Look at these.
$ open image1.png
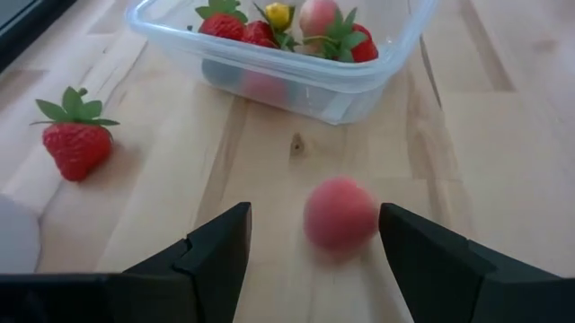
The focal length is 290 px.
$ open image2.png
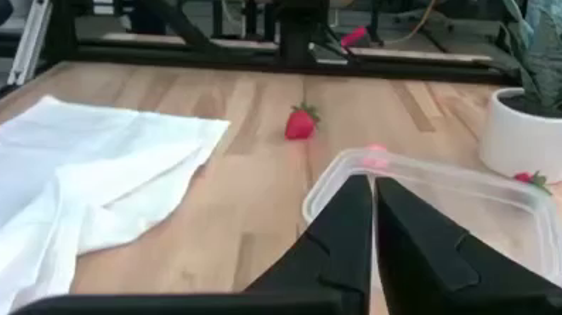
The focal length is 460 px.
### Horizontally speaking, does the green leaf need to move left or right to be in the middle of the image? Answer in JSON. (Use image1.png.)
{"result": "right"}

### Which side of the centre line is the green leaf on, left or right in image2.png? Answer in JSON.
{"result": "right"}

